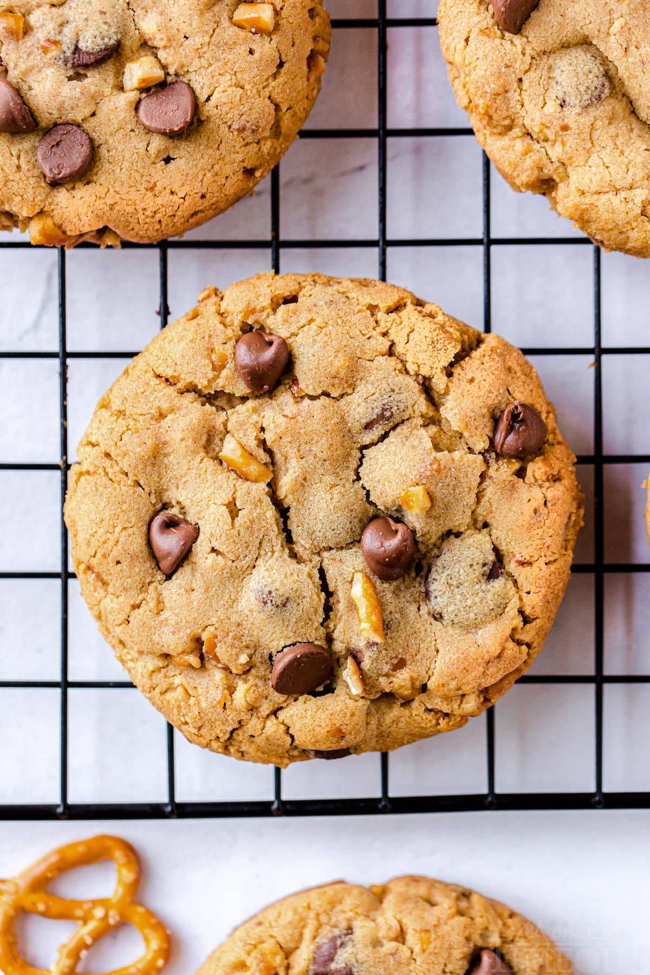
Let me know whether the broken pretzel chunk at (368,609) is farther from the camera than 10 cm. -> yes
Camera-to-milk chocolate chip at (300,669) range? Use centimetres. -> approx. 23.0 cm
Is the chocolate chip at (261,360) out past 10 cm from the camera? -> yes
please estimate depth for the cookie at (323,519)
Use centimetres. -> approx. 23.6 cm
what is distance of pixel (470,408) to the camera
Use centimetres. -> approx. 23.5 cm
What's the range from the camera to pixel (276,221)? Use centimetres. -> approx. 26.9 cm
What distance separates pixel (494,505) from the camera? Use centimetres. -> approx. 23.6 cm
